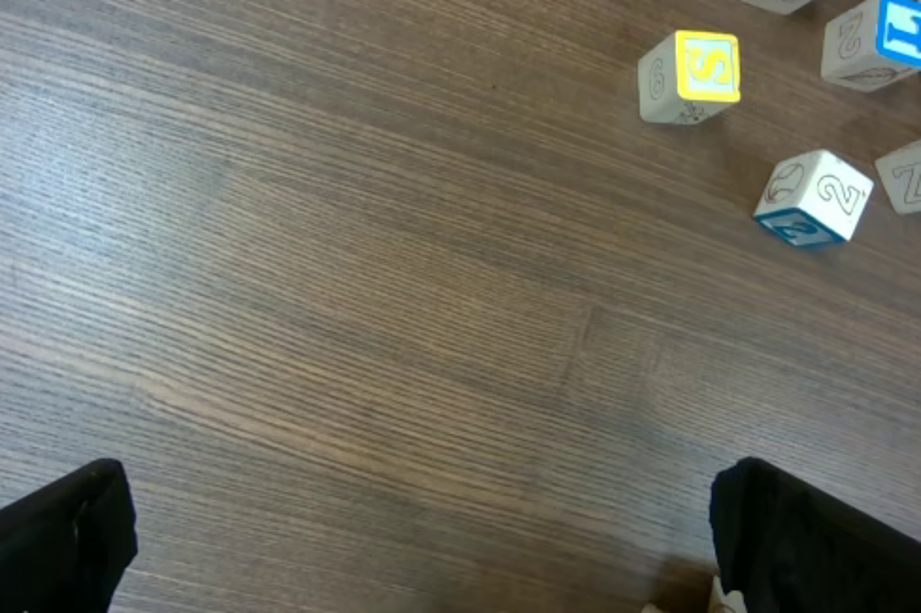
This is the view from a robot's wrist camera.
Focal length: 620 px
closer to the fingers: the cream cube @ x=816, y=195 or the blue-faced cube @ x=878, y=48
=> the cream cube
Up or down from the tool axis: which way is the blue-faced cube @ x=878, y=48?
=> up
